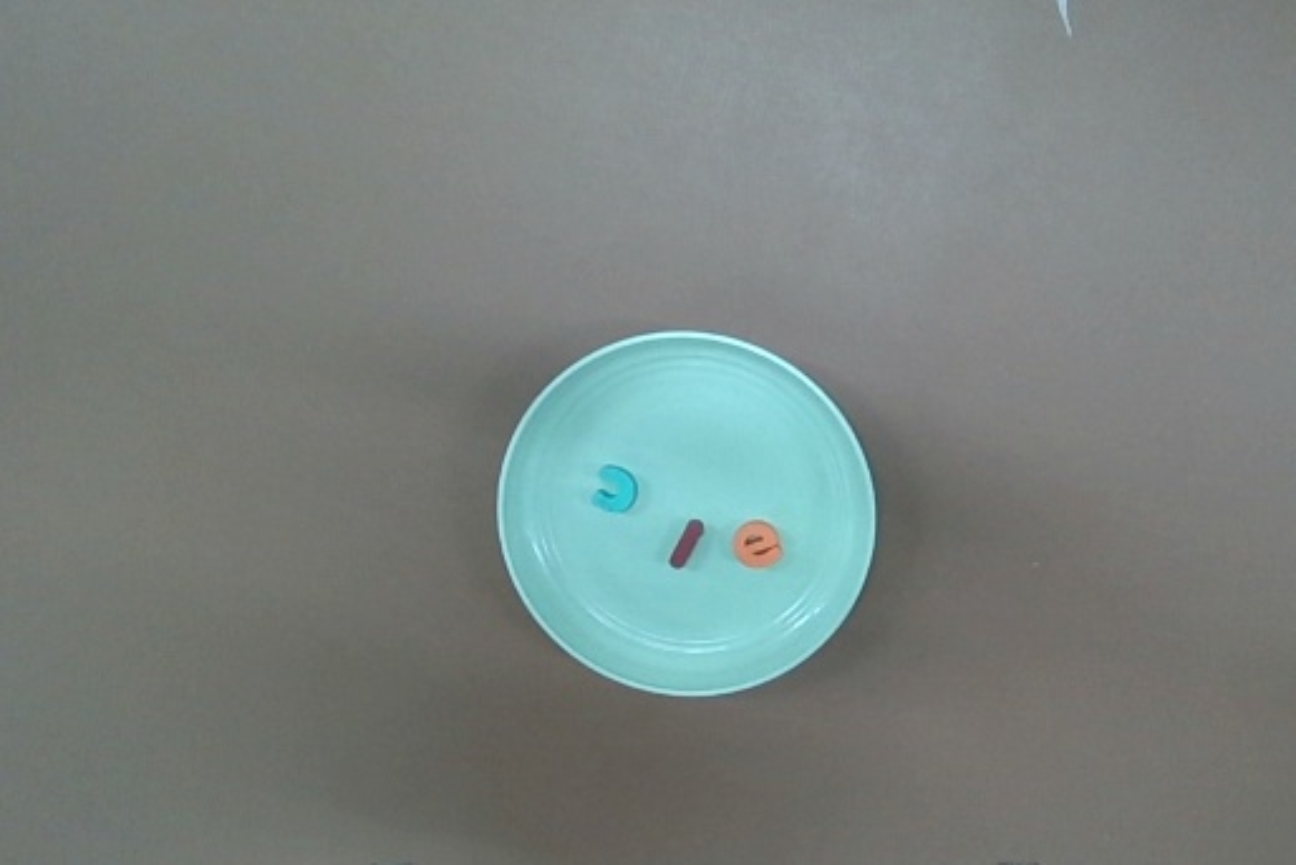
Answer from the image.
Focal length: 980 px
The width of the green plate is 19.6 centimetres.
The camera sees the green plate at a depth of 51.5 centimetres.
